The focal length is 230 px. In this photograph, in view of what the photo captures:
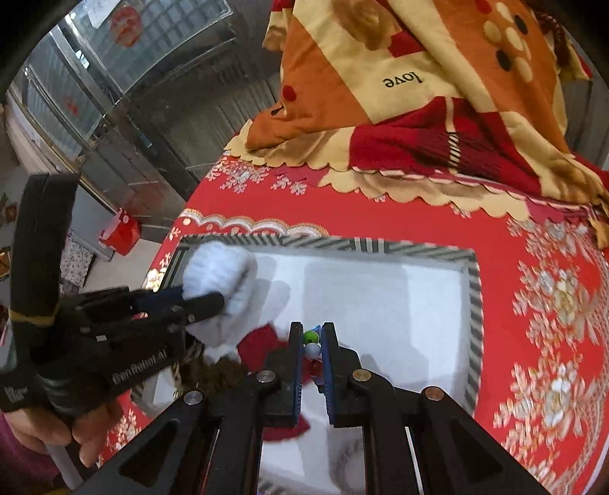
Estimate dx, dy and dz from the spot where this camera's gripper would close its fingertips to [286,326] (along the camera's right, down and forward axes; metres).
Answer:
(-0.021, 0.017, 0.088)

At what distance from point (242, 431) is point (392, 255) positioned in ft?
0.607

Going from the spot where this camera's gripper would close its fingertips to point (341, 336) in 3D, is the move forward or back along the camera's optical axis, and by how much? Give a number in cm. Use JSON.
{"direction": "forward", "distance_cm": 6.8}

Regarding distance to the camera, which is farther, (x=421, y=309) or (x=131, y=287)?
(x=131, y=287)

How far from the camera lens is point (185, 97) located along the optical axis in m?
0.541

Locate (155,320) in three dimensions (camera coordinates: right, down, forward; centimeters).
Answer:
(-8.2, 2.8, 10.7)

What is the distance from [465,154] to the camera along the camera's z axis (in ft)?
0.714

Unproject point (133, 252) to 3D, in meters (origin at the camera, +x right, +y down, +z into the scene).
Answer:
(-1.705, -0.176, 1.848)

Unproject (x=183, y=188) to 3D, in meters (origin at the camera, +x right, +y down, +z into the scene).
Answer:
(-0.635, -0.420, 1.033)

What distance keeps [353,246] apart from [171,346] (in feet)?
0.536

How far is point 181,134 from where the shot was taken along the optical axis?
2.382 ft

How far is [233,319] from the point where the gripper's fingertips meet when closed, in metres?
0.080

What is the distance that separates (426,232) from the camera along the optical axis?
221 millimetres

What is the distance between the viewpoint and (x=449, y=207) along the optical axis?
0.737 ft

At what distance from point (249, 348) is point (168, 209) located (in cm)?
149.2

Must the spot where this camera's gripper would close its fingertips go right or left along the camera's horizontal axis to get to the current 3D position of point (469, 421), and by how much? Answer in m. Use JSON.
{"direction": "right", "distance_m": 0.046}

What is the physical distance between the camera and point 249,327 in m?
0.227

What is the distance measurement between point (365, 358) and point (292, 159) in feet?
0.929

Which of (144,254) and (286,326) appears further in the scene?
(144,254)

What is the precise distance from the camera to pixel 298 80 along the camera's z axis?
0.908ft

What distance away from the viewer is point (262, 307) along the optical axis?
23.3cm

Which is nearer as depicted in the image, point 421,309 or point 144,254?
point 421,309

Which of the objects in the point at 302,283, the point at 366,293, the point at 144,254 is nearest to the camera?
the point at 366,293

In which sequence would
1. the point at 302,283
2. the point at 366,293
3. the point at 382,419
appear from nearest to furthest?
1. the point at 382,419
2. the point at 366,293
3. the point at 302,283

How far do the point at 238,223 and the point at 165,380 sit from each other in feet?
0.752

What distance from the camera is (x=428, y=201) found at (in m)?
0.232

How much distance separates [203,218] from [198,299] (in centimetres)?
22.5
